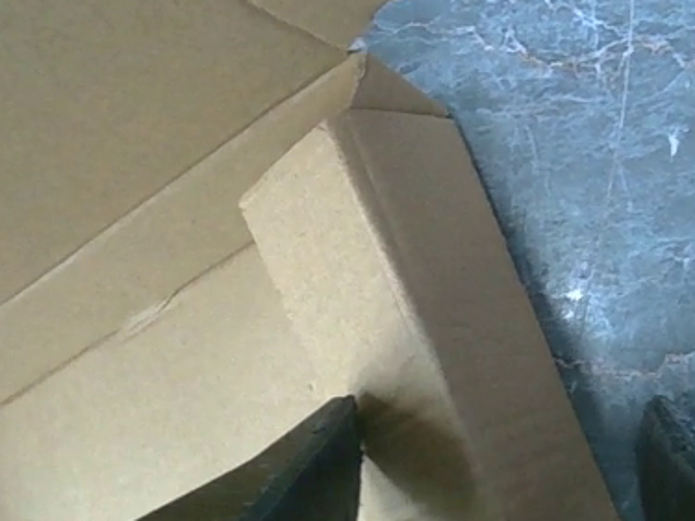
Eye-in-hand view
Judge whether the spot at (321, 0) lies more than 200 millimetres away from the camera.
no

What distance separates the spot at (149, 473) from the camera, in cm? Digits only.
21.7

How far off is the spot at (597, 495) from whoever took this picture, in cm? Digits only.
14.3

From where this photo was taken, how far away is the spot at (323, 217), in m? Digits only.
0.151

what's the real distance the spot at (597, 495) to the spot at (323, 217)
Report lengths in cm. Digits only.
7.3

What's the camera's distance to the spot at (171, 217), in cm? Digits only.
17.0

